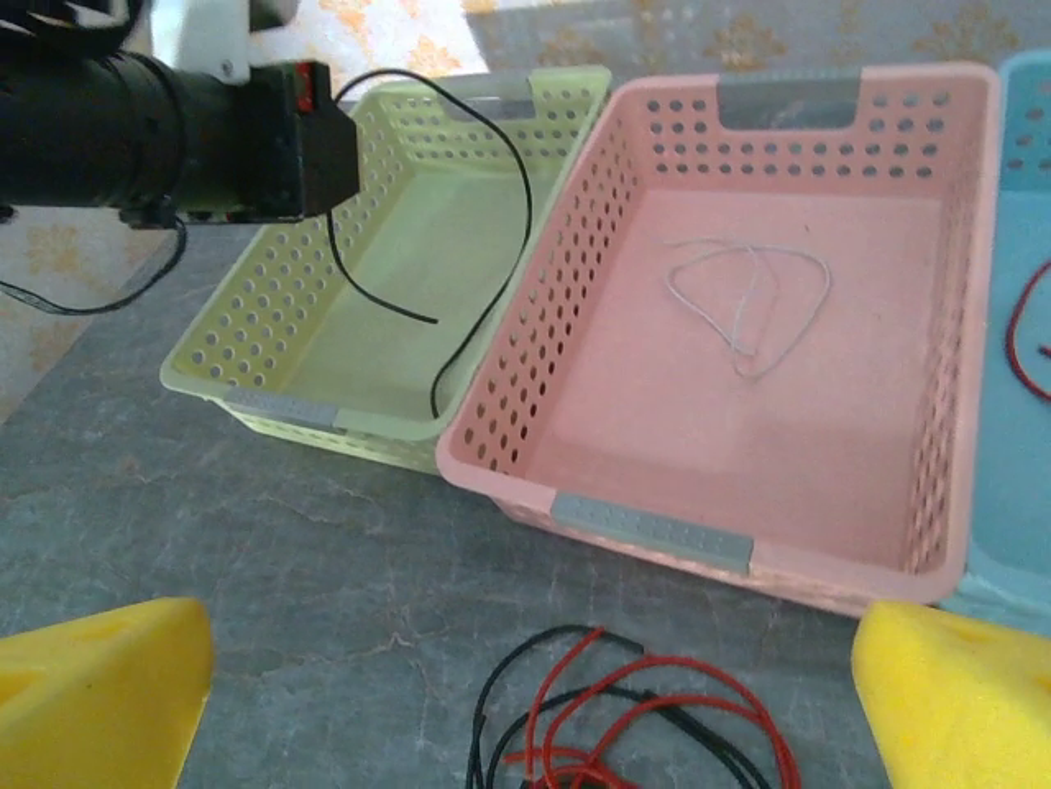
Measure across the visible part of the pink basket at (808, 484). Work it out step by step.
Actual size: about 20.9 cm
Opposite edges: (512, 306), (983, 345)
Size in the image = sqrt((983 - 512)^2 + (345 - 306)^2) = 473 px
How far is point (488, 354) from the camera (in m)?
0.319
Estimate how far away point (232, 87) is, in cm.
26.9
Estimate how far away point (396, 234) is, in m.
0.524
